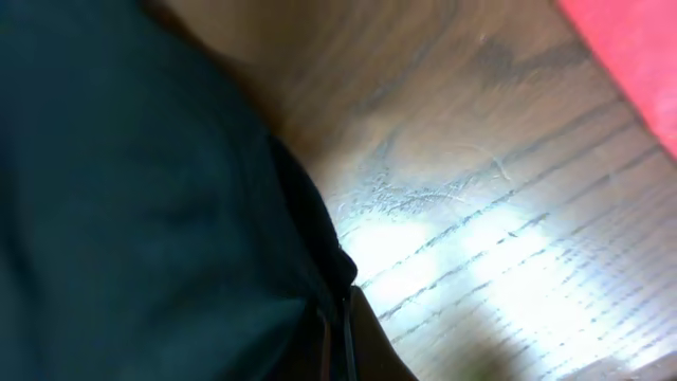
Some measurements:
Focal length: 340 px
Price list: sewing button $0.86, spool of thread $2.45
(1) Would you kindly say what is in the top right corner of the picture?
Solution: A flat pinkish-red object
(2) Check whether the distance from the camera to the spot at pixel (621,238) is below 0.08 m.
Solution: no
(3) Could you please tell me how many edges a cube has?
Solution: 12 edges
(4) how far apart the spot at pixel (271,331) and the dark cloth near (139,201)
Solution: roughly 0.096 m
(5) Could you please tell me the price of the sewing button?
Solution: $0.86
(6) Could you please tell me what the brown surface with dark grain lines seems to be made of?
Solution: Wood
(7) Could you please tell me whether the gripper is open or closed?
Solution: It looks closed
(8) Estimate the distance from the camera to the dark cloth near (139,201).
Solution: roughly 0.179 m
